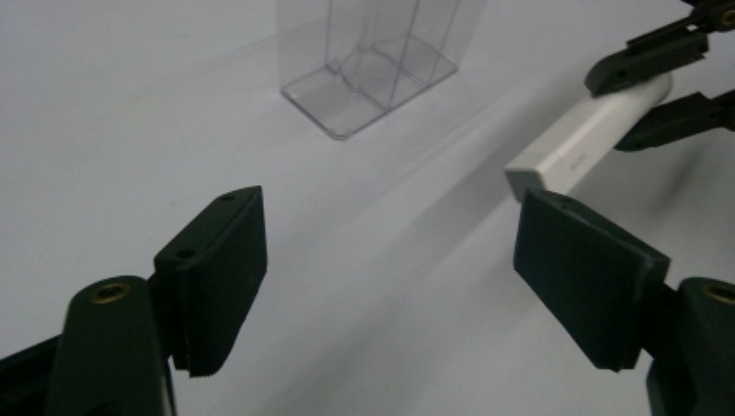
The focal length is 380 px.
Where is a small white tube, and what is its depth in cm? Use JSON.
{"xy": [555, 162], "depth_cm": 14.4}
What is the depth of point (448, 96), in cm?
26.2
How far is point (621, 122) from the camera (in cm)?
16.0
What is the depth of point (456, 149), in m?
0.234
